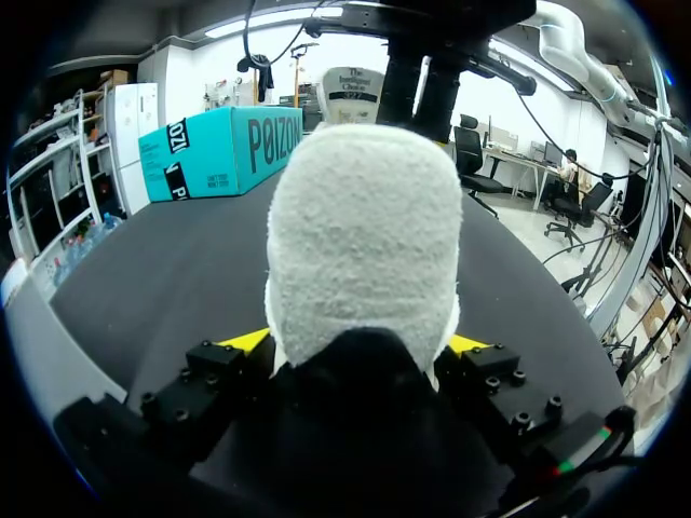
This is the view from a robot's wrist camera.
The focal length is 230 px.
**Determine whether the spot at <178, 226> or the spot at <410, 179> is closer to the camera.**
spot at <410, 179>

**Looking at this photo, is the spot at <208, 206> or the spot at <516, 336> farther from where the picture was taken?**
spot at <208, 206>

**Tell me the distance between the spot at <509, 208> and the spot at <410, 179>. In millimeters, please.**
3298

**How far away does the spot at <221, 137> sit from the point where this was shot (millimeters)?**
290

**please estimate depth for the spot at <241, 324>
In millimeters, please.**
137

